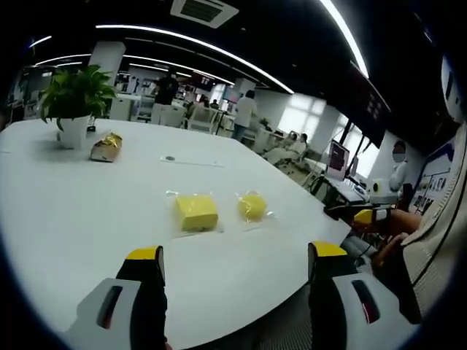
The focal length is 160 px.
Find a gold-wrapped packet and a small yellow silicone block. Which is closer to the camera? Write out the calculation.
Gold-wrapped packet: at (106, 149), depth ≈ 37.2 cm
Small yellow silicone block: at (197, 211), depth ≈ 32.3 cm
Compare the depths: 32.3 < 37.2
Closer to the camera: small yellow silicone block
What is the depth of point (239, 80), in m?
5.677
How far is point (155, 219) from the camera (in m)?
0.300
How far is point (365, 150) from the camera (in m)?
1.383
